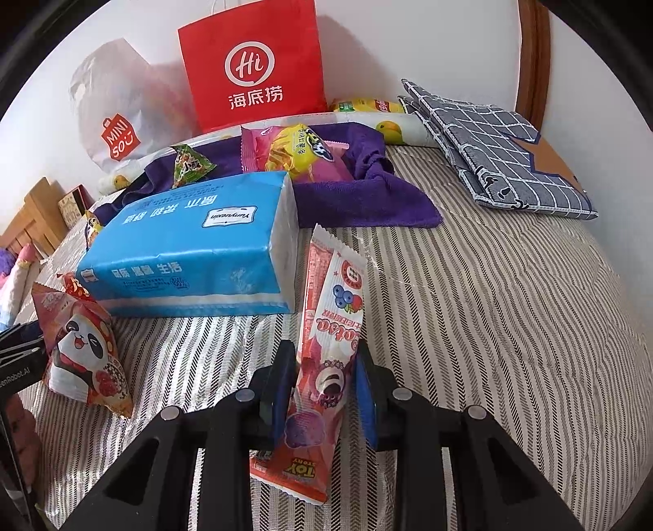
pixel 435,272 camera depth:
16.1 cm.
distance from camera to pixel 474,415:
6.0 cm.
line length pixel 224,258 to pixel 474,415:
11.6 cm.
